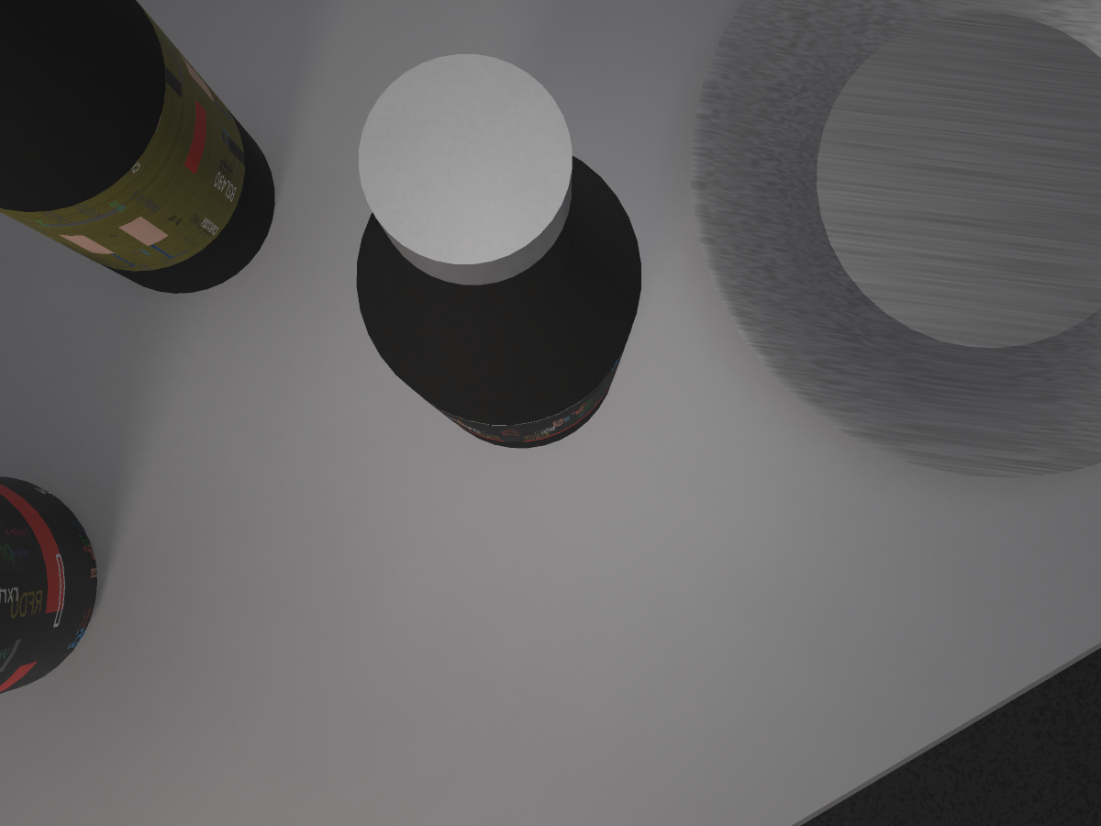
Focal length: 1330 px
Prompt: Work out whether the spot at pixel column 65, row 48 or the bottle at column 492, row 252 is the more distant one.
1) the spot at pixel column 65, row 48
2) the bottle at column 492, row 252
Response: 1

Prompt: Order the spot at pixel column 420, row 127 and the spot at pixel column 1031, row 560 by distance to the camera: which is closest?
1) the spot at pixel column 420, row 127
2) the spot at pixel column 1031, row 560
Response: 1

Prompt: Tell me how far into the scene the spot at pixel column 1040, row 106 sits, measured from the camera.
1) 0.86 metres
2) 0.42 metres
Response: 2

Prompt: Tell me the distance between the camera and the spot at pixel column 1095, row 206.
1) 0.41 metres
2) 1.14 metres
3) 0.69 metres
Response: 1

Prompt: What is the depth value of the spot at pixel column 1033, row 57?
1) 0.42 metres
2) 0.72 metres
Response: 1

